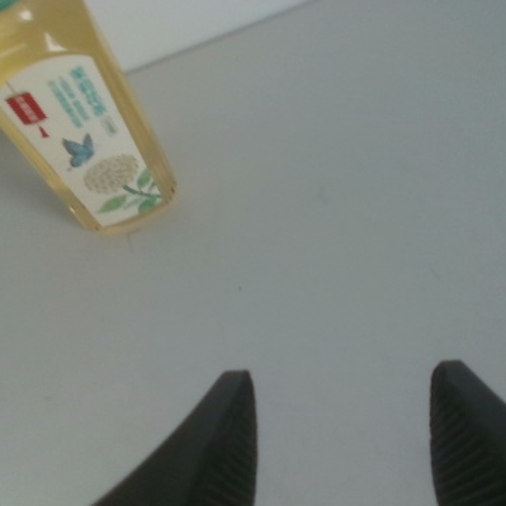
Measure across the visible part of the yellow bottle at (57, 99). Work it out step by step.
Physical size ≈ 6.2 cm
Endpoints: (6, 134), (113, 62)
Size in pixels = √((113 − 6)² + (134 − 62)²) = 129 px
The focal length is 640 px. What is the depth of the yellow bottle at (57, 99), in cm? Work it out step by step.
Depth = focal length × physical size ÷ size in pixels = 640 × 6.2 ÷ 129 = 30.8 cm
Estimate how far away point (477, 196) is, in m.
0.378
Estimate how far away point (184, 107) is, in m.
0.430
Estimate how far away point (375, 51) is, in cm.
44.4
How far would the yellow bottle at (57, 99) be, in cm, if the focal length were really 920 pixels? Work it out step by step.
Depth = focal length × physical size ÷ size in pixels = 920 × 6.2 ÷ 129 = 44.2 cm
